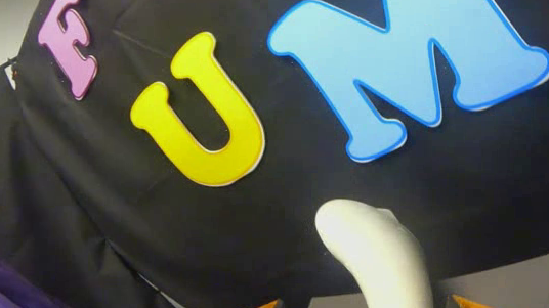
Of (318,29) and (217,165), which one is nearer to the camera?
(318,29)

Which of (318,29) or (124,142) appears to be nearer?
(318,29)

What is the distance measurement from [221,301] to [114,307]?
0.394 metres

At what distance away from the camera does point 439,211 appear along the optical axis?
0.495 meters

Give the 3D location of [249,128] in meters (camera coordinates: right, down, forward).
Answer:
(-0.048, -0.054, 0.620)

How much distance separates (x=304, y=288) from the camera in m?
0.746

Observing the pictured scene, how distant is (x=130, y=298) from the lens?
0.936 metres

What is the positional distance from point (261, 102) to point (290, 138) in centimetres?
8.8

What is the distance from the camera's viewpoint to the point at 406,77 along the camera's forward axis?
17.00 inches

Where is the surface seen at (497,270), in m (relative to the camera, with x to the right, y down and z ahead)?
(0.150, 0.096, 0.183)

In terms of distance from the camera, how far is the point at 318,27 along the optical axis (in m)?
0.463

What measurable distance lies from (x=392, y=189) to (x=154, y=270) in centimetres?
78.8

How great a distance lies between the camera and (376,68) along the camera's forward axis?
449 millimetres

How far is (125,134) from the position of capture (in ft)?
2.531

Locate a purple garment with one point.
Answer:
(2, 297)

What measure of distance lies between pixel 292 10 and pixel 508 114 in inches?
14.28

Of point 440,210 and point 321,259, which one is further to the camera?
point 321,259

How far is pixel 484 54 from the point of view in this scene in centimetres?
35.7
